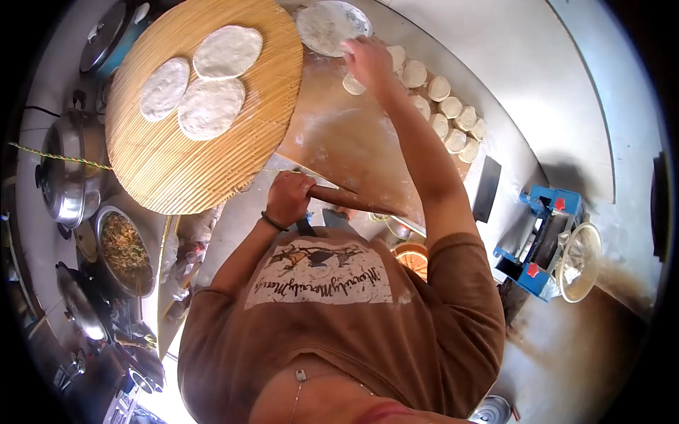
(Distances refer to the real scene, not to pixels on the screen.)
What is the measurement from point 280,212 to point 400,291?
0.991 ft

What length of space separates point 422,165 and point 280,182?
1.023 feet

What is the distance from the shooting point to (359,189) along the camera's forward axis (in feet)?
1.874

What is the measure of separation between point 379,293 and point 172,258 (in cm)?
136.4

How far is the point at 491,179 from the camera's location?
0.725m

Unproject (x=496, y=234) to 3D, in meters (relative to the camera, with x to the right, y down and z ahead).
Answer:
(0.729, 0.117, 0.799)

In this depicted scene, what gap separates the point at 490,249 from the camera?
80.8 cm

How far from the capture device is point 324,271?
0.266 metres

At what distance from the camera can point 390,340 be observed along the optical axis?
181 mm

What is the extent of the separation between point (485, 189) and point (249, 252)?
85.3cm

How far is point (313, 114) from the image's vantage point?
503 mm

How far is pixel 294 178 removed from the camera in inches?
18.98

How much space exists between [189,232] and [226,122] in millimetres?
1651

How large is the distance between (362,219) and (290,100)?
1.633m

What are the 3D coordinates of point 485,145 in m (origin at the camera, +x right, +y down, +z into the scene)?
(0.565, -0.243, 0.660)

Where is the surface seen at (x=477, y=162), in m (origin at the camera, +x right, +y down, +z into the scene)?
(0.518, -0.170, 0.669)

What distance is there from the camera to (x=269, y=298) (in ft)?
0.762

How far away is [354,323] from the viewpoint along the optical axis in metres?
0.201
